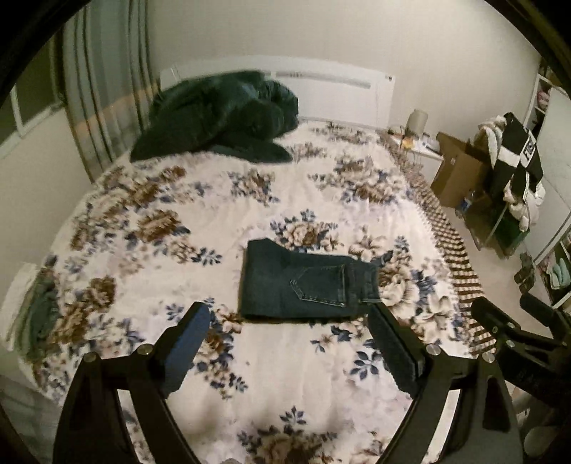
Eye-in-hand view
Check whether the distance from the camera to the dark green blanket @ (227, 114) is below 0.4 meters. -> Nope.
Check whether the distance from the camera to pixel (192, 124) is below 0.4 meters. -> Nope.
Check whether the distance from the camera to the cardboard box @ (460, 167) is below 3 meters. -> Yep.
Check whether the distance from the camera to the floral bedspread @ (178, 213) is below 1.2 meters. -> Yep.
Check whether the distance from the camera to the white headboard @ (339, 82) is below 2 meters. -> Yep.
